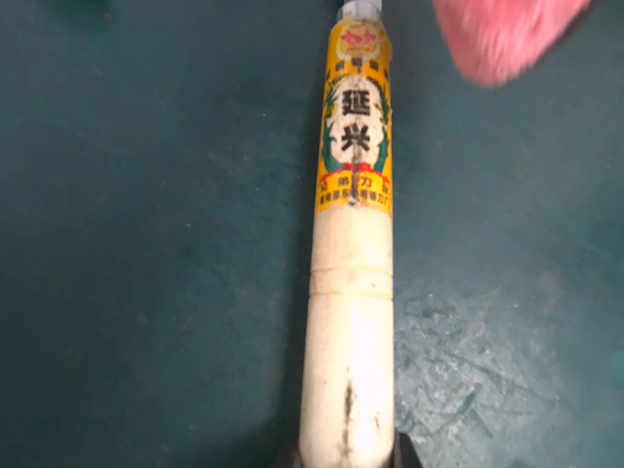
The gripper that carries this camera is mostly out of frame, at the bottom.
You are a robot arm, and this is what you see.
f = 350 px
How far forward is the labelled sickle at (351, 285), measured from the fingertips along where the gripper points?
0.011m.
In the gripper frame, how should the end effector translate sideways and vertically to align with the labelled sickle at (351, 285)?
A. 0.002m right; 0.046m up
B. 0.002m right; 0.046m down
A.
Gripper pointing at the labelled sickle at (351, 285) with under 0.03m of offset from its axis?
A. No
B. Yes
A.
